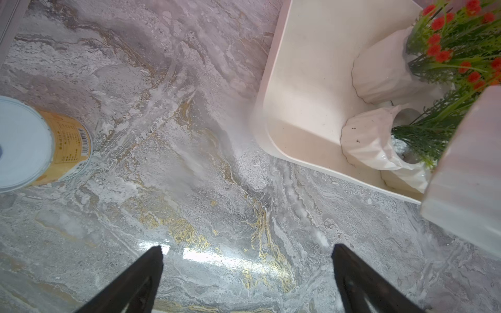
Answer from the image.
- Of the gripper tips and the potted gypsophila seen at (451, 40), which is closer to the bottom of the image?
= the gripper tips
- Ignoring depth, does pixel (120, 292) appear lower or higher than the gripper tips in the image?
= lower
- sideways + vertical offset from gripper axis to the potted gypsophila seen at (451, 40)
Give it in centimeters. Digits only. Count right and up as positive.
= [20.3, 10.3]
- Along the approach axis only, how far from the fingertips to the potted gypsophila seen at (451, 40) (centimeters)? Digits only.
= 14.1
